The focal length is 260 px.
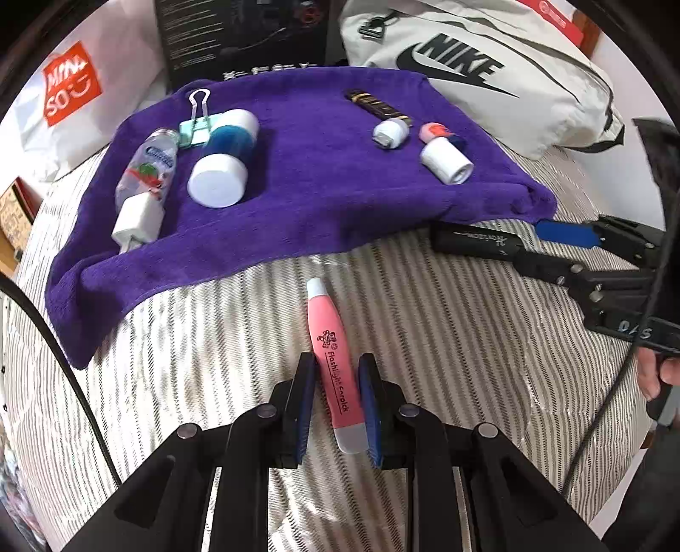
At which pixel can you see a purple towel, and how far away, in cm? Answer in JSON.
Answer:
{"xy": [306, 187], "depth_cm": 16.5}

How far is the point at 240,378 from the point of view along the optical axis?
12.1cm

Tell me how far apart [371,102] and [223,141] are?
0.527 feet

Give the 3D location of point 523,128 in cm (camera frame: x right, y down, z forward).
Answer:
(21.8, -19.3, 19.7)

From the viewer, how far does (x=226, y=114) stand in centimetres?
14.6

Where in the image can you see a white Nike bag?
[488, 71]

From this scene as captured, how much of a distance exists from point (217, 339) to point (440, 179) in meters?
0.191

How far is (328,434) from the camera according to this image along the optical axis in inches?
4.47

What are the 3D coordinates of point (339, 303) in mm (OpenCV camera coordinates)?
(2, 5, 141)

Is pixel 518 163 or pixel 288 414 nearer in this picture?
pixel 288 414

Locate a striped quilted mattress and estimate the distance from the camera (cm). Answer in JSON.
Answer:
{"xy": [446, 339], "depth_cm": 13.7}

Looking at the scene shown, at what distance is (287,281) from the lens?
0.144 meters

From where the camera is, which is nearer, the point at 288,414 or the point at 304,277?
the point at 288,414

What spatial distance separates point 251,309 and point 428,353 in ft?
0.323

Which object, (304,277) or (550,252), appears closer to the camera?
(304,277)

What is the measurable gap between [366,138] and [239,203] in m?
0.121

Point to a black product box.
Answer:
(242, 33)

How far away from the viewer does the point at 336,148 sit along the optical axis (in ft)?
0.604

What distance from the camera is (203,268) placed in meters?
0.127

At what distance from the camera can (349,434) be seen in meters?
0.106

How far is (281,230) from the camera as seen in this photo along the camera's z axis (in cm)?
12.2

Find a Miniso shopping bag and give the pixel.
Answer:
[72, 85]
